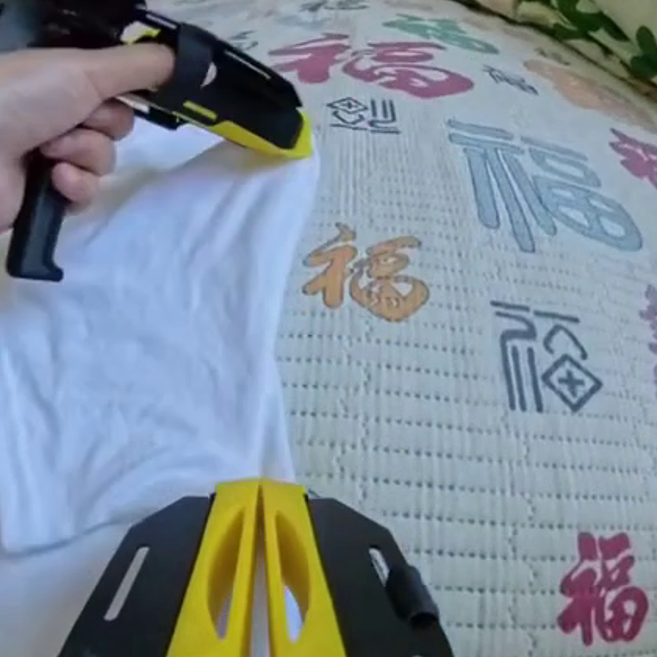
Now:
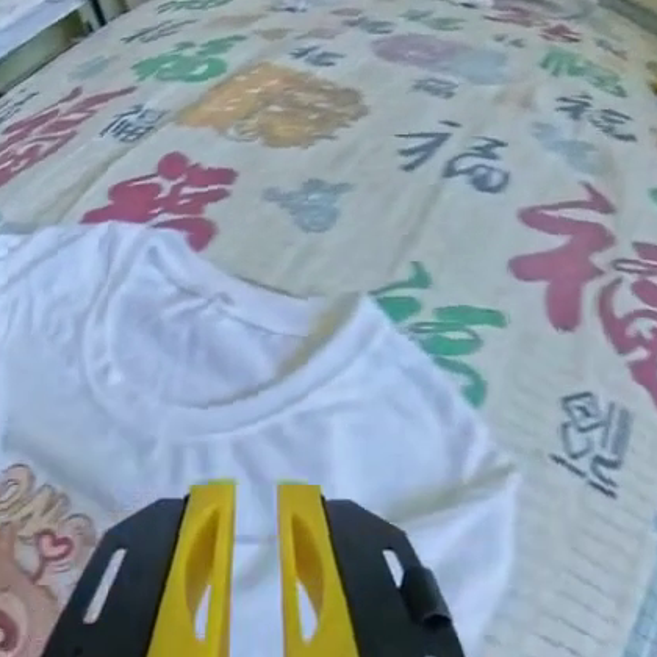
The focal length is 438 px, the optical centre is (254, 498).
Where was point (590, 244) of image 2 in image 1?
[331, 53]
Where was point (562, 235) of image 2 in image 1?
[304, 54]
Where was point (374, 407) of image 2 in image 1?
[181, 145]
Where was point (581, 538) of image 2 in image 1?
[379, 154]
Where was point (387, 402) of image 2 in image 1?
[189, 141]
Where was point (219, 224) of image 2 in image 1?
hidden
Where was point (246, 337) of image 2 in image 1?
hidden
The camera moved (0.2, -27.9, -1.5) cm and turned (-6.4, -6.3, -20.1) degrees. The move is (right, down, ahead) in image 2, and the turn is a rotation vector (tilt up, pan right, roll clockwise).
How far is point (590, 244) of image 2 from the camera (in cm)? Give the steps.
Match in image 1: (331, 53)
Lens distortion: too large to triangulate
Estimated depth ≈ 30.2 cm
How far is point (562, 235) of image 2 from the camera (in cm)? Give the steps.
Match in image 1: (304, 54)
Lens distortion: too large to triangulate
Estimated depth ≈ 30.7 cm
